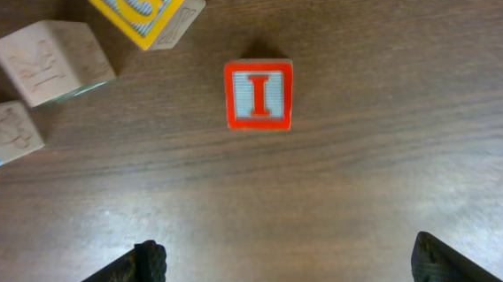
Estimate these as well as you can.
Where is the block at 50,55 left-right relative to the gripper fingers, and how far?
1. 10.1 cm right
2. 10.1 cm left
2. 10.1 cm left
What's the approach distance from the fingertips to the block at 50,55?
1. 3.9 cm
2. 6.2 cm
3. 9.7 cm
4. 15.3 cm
2. 6.2 cm
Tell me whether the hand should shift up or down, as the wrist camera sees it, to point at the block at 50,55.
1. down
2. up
2. up
